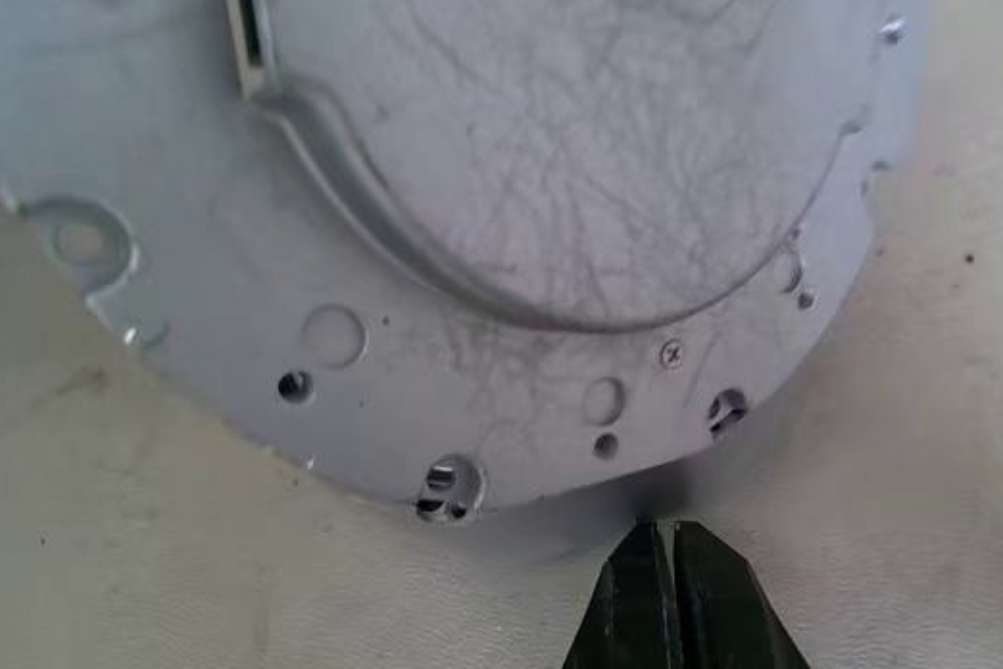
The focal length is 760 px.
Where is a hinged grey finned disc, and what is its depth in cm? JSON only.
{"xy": [485, 241], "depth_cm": 6.4}
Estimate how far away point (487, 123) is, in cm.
6.2
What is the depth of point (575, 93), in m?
0.065
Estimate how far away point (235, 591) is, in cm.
11.0
